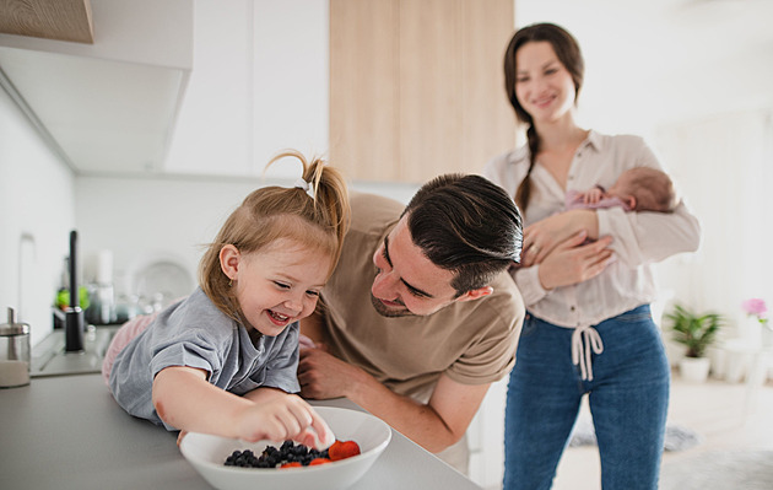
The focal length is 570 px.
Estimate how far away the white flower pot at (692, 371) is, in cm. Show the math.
Edge pixels: (678, 370), (709, 370)
Physical size ~ 27.3 cm
Apparent size = 709 - 678 = 31 px
Distance = focal length * physical size / apparent size = 570 * 27.3 / 31 = 502.0 cm
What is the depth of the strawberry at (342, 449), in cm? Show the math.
Edge pixels: (327, 452), (359, 447)
Physical size ~ 3.8 cm
Apparent size = sqrt((359 - 327)**2 + (452 - 447)**2) = 32 px
Distance = focal length * physical size / apparent size = 570 * 3.8 / 32 = 67.7 cm
